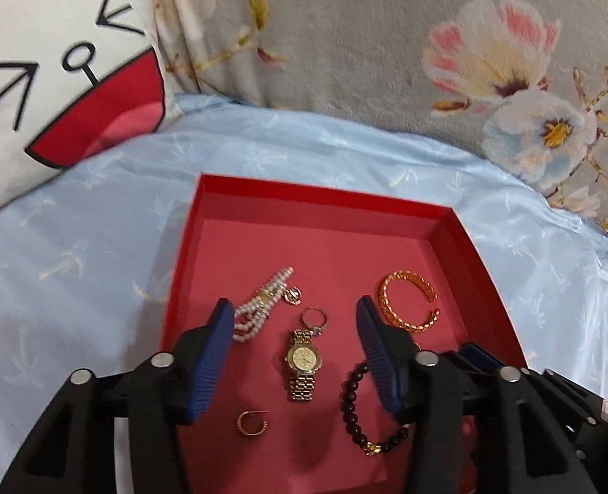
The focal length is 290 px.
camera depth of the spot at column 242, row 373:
172 mm
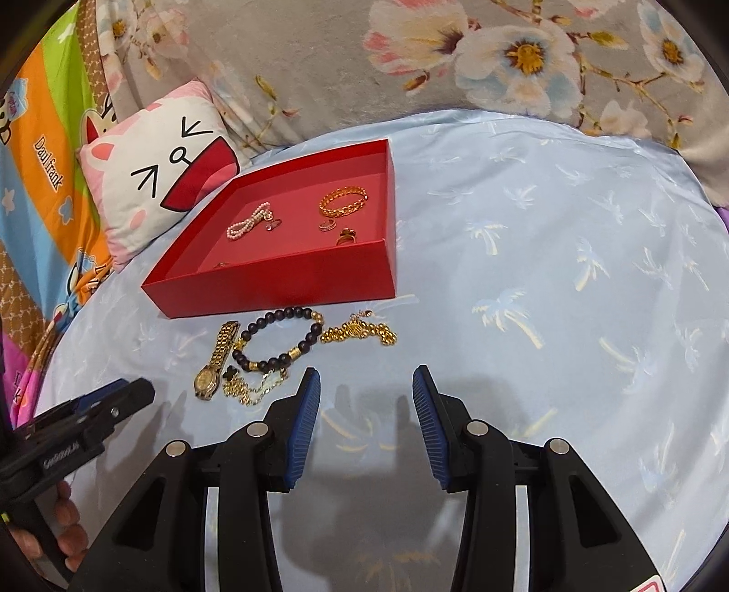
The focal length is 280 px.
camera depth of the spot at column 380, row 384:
159 mm
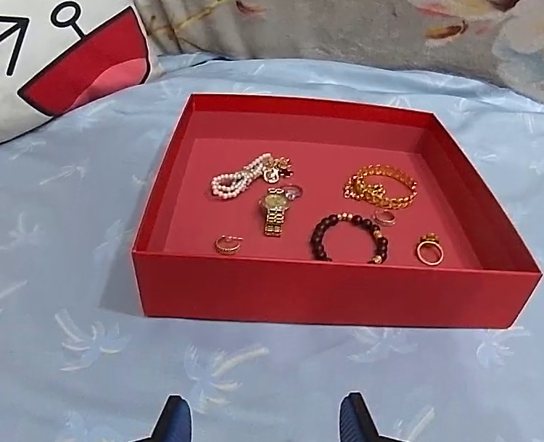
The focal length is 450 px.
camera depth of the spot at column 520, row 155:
454 mm
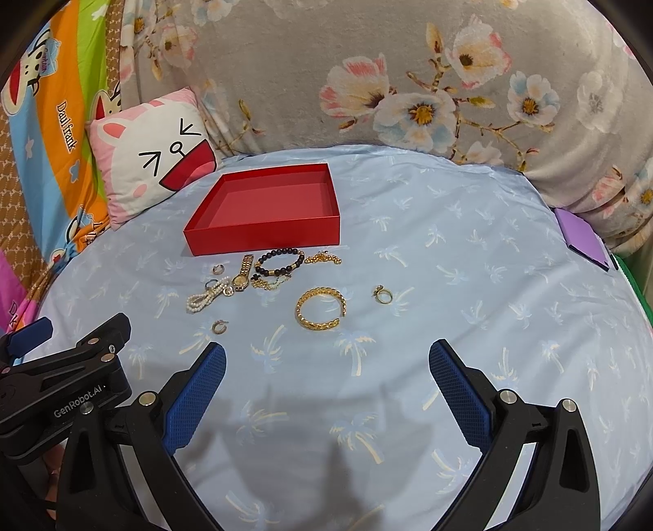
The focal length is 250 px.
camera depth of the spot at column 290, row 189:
530 mm
